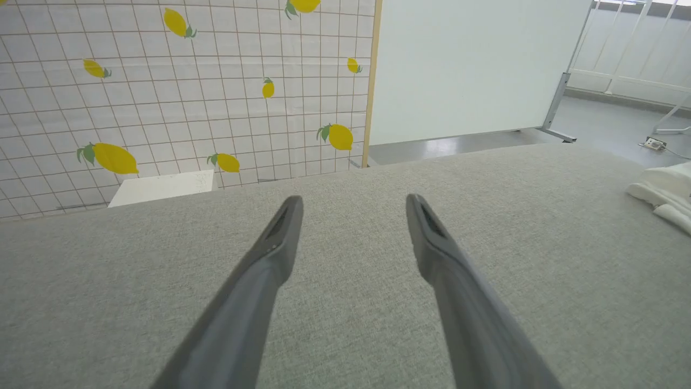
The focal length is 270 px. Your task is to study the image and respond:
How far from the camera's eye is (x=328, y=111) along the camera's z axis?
2.578 feet

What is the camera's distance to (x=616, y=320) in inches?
6.14

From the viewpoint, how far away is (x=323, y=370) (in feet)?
0.422

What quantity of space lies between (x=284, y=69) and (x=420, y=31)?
0.578 metres

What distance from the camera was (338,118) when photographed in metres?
0.808

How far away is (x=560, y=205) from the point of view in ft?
0.887

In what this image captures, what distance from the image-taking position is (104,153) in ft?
2.093

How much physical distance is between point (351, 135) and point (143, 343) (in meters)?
0.768

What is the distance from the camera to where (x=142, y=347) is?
134 mm

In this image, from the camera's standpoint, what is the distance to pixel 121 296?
0.161m

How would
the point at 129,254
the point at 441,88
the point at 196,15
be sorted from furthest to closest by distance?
the point at 441,88, the point at 196,15, the point at 129,254

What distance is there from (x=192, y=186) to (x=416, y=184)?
597 millimetres

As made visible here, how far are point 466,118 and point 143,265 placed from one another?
1.351 meters

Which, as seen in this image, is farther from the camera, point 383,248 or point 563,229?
point 563,229

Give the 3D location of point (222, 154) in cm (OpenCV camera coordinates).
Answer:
(-33.9, -8.3, 74.3)

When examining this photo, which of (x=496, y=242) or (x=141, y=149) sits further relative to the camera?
(x=141, y=149)

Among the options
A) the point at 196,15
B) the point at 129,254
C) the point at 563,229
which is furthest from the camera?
the point at 196,15

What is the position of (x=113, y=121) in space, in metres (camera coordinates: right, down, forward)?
(-0.543, -0.148, 0.612)

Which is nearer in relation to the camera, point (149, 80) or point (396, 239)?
point (396, 239)

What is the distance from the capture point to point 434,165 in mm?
355

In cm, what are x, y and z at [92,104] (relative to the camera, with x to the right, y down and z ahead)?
(-56.8, -18.2, 57.8)

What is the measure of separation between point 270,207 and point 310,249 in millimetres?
74

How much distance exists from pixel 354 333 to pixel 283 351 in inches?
1.55
